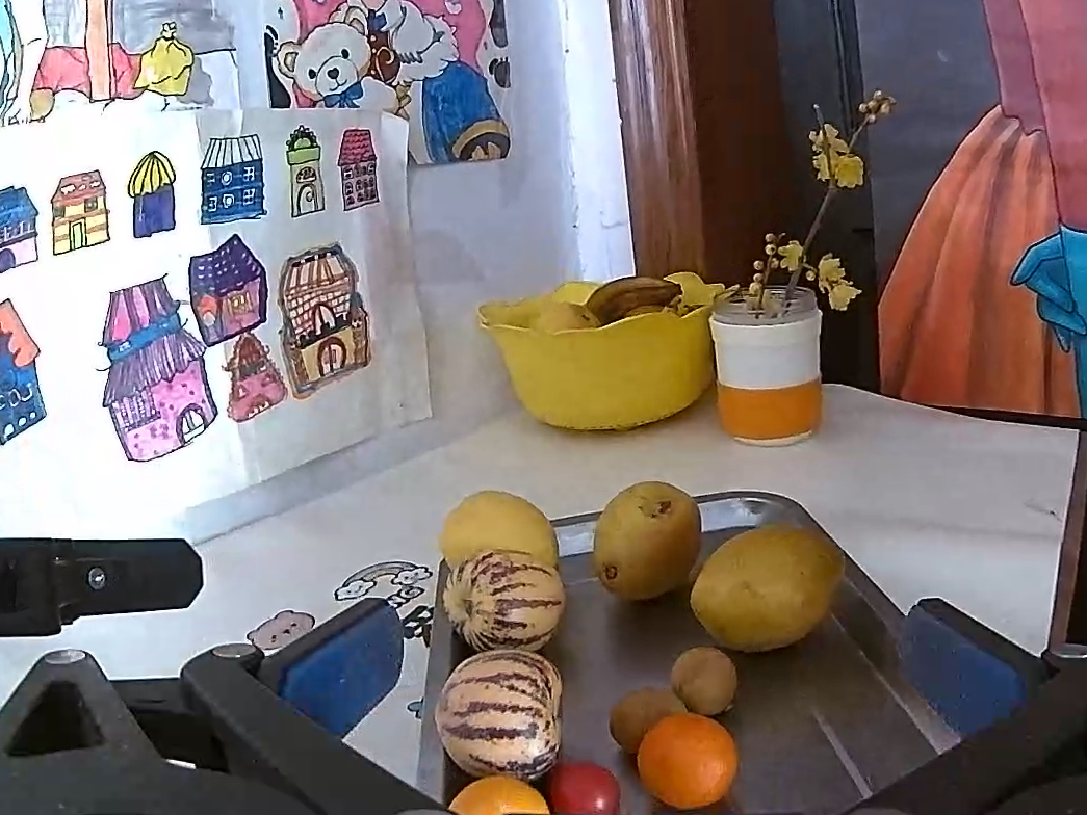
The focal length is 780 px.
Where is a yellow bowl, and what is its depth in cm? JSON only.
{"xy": [641, 370], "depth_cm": 57.8}
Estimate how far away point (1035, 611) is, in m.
0.320
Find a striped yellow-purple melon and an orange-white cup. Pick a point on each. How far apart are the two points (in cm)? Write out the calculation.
Striped yellow-purple melon: pixel (501, 699), depth ≈ 24.2 cm
Orange-white cup: pixel (768, 356), depth ≈ 53.9 cm
Offset across the image ≈ 18.9 cm
Depth offset = 53.9 - 24.2 = 29.7 cm
Total distance = √(offset across the image² + depth offset²) = √(18.9² + 29.7²) = 35.2 cm
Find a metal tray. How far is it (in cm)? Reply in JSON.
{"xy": [826, 717], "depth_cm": 27.8}
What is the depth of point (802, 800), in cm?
23.7
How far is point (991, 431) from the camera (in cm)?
54.5
